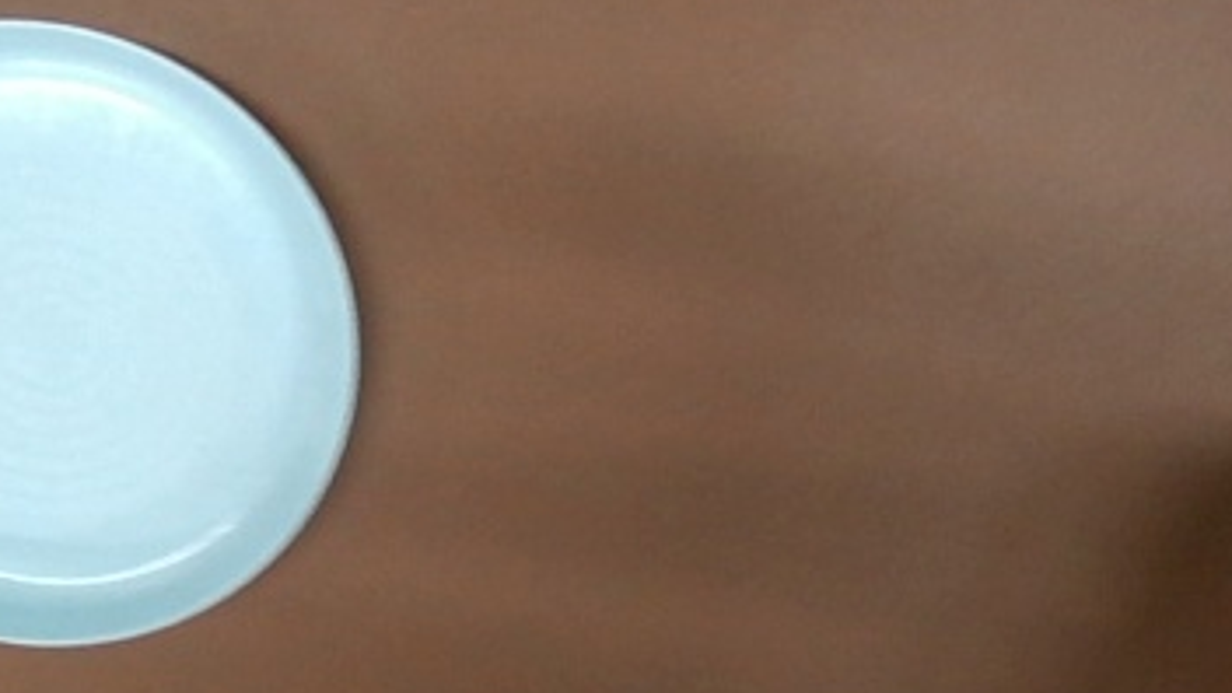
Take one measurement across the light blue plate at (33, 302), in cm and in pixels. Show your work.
True size ≈ 18.6 cm
Edge pixels: (29, 22), (29, 642)
Size in the image = 642 − 22 = 620 px
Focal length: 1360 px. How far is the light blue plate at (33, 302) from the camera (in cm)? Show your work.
Depth = focal length × true size ÷ size in the image = 1360 × 18.6 ÷ 620 = 40.8 cm
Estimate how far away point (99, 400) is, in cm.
41.3
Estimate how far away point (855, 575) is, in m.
0.461
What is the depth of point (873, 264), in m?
0.429
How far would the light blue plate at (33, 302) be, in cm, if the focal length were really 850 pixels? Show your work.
Depth = focal length × true size ÷ size in the image = 850 × 18.6 ÷ 620 = 25.5 cm
